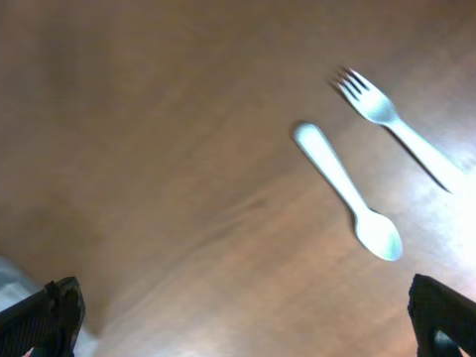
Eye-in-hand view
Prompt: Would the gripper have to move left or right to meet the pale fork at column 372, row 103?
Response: right

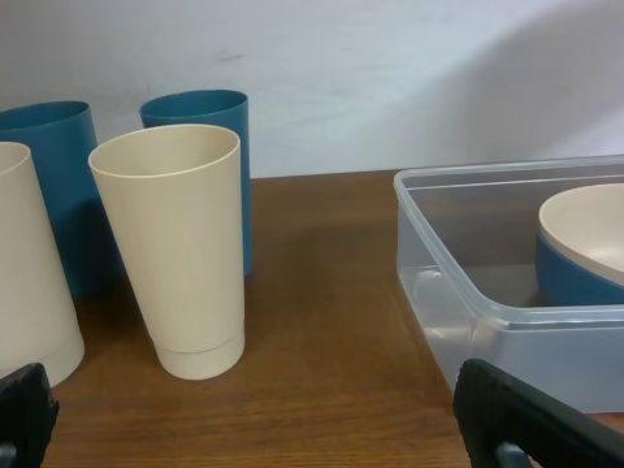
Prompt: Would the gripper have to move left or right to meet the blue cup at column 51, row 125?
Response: left

